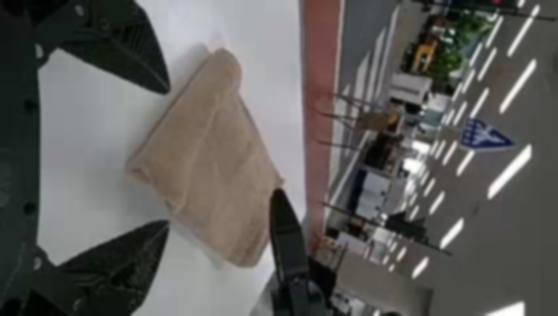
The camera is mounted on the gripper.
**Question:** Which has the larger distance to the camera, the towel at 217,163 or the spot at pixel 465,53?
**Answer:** spot at pixel 465,53

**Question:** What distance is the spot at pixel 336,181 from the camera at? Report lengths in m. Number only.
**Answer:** 6.23

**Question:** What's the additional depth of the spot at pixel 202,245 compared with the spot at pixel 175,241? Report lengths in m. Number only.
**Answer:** 0.07

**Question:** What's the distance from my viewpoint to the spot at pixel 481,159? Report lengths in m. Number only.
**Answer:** 6.19

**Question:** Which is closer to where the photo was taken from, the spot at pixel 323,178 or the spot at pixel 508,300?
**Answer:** spot at pixel 508,300

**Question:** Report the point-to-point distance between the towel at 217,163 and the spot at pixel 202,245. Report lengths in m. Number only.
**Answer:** 0.16

